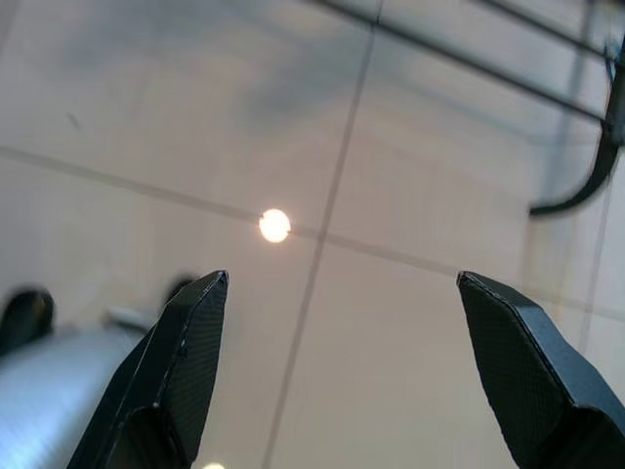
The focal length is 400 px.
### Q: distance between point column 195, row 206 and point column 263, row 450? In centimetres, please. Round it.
~40 cm

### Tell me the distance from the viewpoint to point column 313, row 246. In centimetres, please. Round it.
~67 cm

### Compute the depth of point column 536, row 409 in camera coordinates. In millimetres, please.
~74 mm

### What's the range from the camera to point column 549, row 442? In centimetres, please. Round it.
~7 cm

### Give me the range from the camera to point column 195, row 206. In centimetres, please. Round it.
~64 cm

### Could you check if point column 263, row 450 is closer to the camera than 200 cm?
yes

